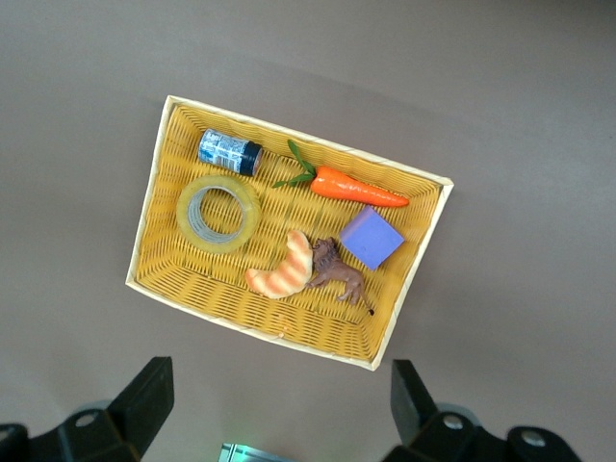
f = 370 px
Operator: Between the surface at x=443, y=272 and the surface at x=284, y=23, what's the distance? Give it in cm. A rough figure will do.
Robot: ~43 cm
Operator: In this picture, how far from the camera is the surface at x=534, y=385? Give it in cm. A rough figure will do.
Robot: ~60 cm
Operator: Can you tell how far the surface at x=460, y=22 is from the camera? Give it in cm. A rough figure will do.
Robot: ~50 cm
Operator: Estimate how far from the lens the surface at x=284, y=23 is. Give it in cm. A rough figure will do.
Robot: ~52 cm
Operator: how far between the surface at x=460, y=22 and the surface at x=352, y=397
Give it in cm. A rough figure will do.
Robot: ~59 cm
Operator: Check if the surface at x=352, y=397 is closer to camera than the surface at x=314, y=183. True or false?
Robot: false
